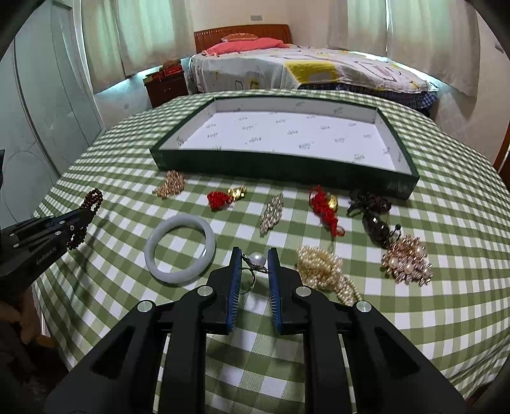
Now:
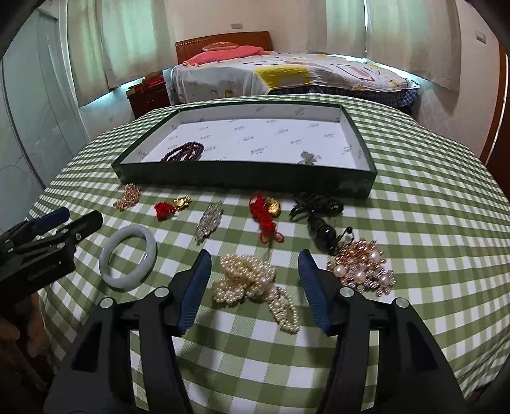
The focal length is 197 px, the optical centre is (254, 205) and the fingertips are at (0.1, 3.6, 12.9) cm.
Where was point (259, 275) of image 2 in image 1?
[335, 266]
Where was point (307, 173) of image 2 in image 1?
[356, 171]
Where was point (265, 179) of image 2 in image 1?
[317, 174]
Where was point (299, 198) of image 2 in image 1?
[354, 195]
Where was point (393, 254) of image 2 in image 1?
[430, 250]
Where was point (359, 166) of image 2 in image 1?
[399, 168]
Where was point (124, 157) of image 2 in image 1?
[162, 143]
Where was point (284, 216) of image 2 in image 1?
[342, 211]
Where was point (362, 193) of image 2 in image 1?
[405, 194]
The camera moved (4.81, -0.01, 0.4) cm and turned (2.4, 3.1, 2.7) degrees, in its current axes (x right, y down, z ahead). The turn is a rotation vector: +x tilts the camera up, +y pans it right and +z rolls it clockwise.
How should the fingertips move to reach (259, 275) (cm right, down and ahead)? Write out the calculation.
Match in image 1: (335, 266)
Lens distortion: too large to triangulate
Estimated depth ≈ 12.0 cm
Right of the camera ≈ 0.3 cm
Down from the camera ≈ 4.5 cm
From the fingertips = (right, down, depth) - fingertips = (0.3, 4.5, 12.0) - (0.1, 3.6, 12.9) = (0.2, 0.9, -0.9) cm
Between the fingers? yes
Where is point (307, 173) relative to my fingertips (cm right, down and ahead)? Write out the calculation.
Match in image 1: (356, 171)
Lens distortion: too large to triangulate
Estimated depth ≈ 17.6 cm
Right of the camera ≈ 4.9 cm
Down from the camera ≈ -3.0 cm
From the fingertips = (right, down, depth) - fingertips = (4.9, -3.0, 17.6) - (0.1, 3.6, 12.9) = (4.8, -6.6, 4.7) cm
Between the fingers? no
